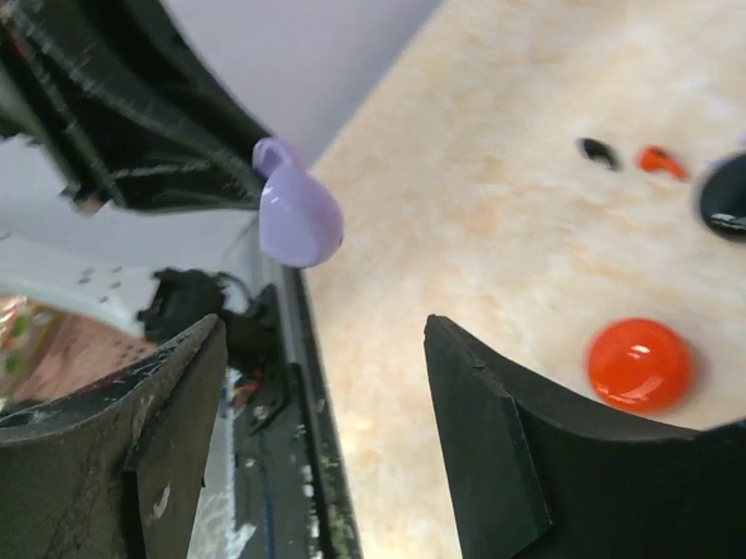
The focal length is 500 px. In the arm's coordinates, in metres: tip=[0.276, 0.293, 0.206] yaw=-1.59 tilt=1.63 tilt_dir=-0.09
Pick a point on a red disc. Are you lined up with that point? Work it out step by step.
Red disc: pixel (640, 363)
Spot straight below the gripper: (619, 487)
Error right in the picture ~ 0.039 m
Error up in the picture ~ 0.042 m
Picture right, in the arm's axes = (cos(yaw), sin(yaw)) = (cos(-1.59), sin(-1.59)) = (-0.019, -1.000)
Picture up, in the arm's axes = (-sin(yaw), cos(yaw)) = (1.000, -0.019)
Move = error right * picture right + error up * picture up = 0.039 * (-0.019, -1.000) + 0.042 * (1.000, -0.019) = (0.041, -0.040) m
Target = tip + move = (0.276, 0.293) + (0.041, -0.040) = (0.317, 0.253) m
Length of the move = sqrt(0.041**2 + (-0.040)**2) = 0.057 m
Lined up (within 0.02 m)? 0.057 >= 0.02, so no
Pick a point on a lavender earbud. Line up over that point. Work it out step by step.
Lavender earbud: pixel (300, 214)
Spot straight below the gripper: (619, 487)
Error right in the picture ~ -0.008 m
Error up in the picture ~ 0.053 m
Picture right, in the arm's axes = (cos(yaw), sin(yaw)) = (cos(-1.59), sin(-1.59)) = (-0.019, -1.000)
Picture up, in the arm's axes = (-sin(yaw), cos(yaw)) = (1.000, -0.019)
Move = error right * picture right + error up * picture up = -0.008 * (-0.019, -1.000) + 0.053 * (1.000, -0.019) = (0.053, 0.007) m
Target = tip + move = (0.276, 0.293) + (0.053, 0.007) = (0.329, 0.300) m
Length of the move = sqrt(0.053**2 + 0.007**2) = 0.053 m
Already lined up (within 0.02 m)? 0.053 >= 0.02, so no
